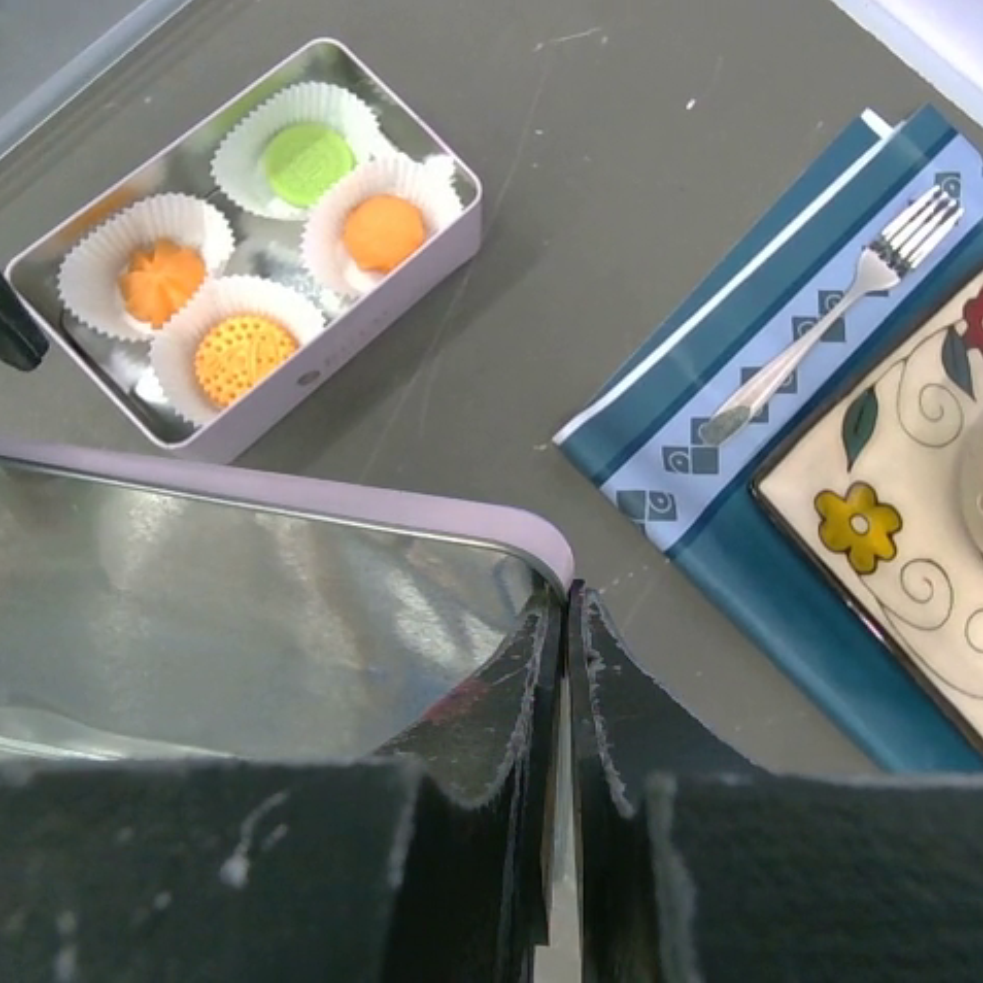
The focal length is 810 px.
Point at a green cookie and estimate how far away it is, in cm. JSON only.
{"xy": [310, 157], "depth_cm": 41.0}
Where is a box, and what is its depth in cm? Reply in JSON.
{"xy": [182, 167], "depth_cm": 38.3}
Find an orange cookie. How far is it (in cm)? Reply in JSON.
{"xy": [242, 349], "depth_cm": 38.7}
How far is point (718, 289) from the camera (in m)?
0.438
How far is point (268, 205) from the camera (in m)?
0.402
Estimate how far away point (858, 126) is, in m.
0.468
